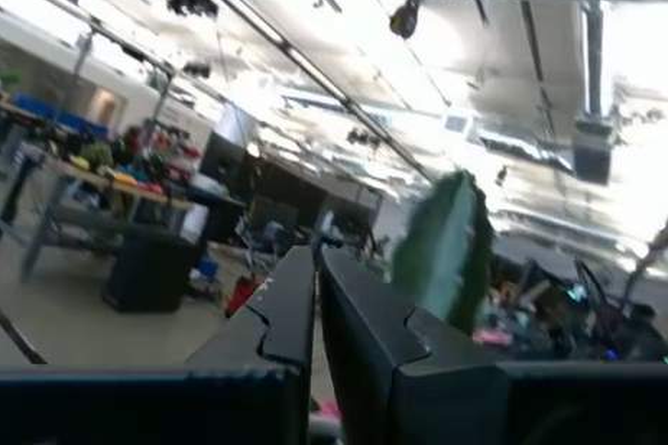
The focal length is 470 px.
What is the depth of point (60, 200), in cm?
326.0
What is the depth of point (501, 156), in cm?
404.6
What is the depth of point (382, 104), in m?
4.511
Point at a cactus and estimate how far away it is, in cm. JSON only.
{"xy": [446, 250], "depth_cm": 30.1}
